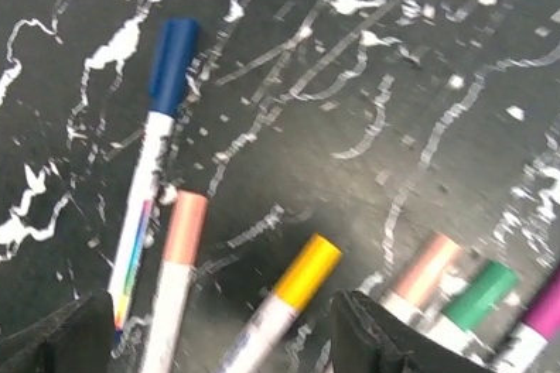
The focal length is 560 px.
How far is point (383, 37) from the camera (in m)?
0.228
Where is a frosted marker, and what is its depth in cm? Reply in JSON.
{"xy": [317, 259], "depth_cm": 22.5}
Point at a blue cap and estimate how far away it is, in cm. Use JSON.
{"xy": [176, 44], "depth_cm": 22.8}
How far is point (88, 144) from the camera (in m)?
0.244
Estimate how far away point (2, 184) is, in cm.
24.9
